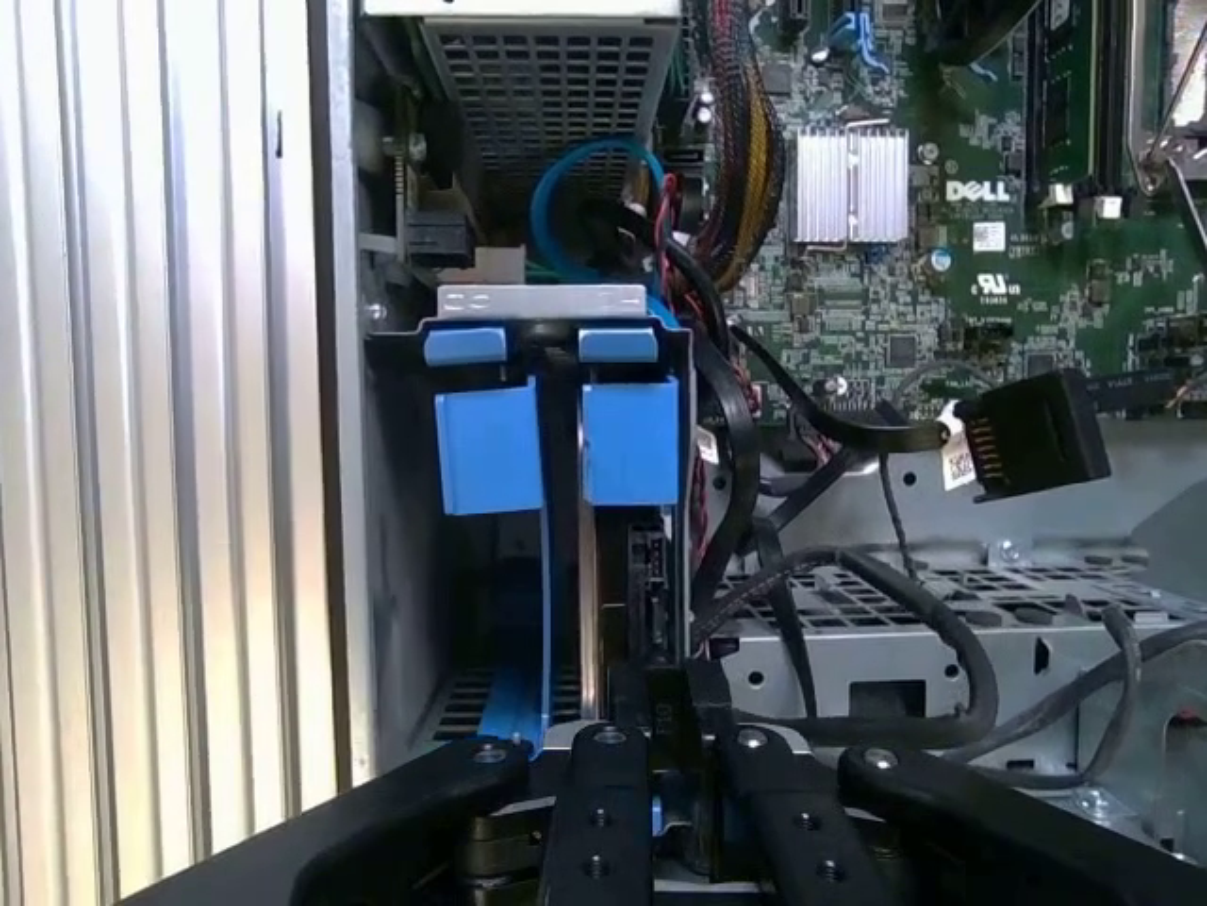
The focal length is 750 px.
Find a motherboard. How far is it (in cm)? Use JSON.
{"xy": [906, 244], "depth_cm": 29.5}
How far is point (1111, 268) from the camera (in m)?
0.300
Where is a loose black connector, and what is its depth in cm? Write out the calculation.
Position in the image: (1026, 438)
Edges: (971, 450), (1096, 420)
Size in the image = √((1096 - 971)² + (450 - 420)²) = 129 px
Real size ≈ 1.5 cm
Depth = focal length × real size / size in the image = 750 × 1.5 / 129 = 8.7 cm
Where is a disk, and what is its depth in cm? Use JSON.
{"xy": [627, 438], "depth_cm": 16.1}
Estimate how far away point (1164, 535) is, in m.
0.267
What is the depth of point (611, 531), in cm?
16.7
